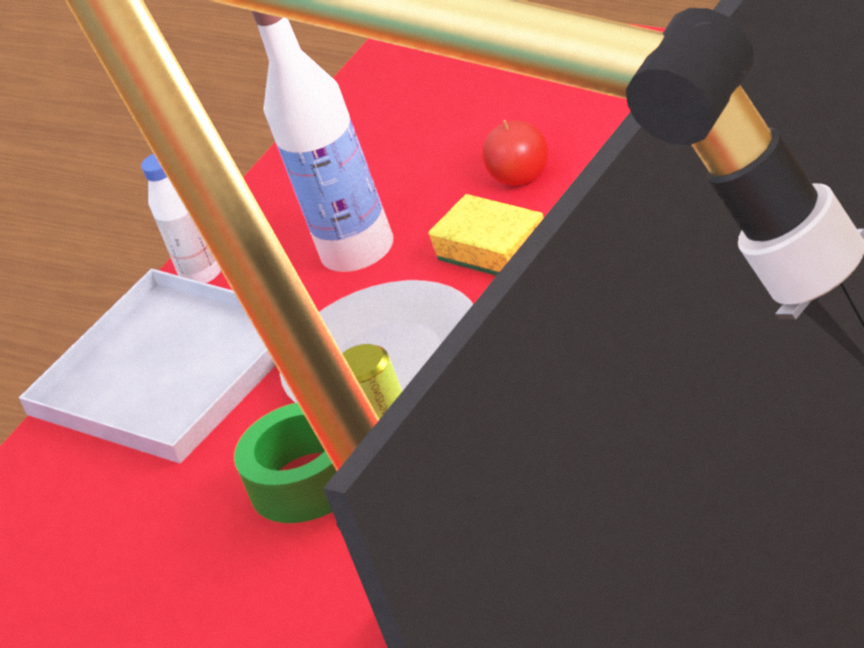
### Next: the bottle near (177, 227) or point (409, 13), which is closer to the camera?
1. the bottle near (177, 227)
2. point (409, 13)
2.

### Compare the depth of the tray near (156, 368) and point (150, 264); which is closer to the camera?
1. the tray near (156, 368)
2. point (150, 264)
1.

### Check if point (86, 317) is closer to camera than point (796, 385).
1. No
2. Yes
1.

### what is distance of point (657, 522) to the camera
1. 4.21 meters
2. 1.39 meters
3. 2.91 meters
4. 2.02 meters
3.

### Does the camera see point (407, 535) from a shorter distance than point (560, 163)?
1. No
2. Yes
2.

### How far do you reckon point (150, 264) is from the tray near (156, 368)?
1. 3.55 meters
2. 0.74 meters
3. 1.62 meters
3.

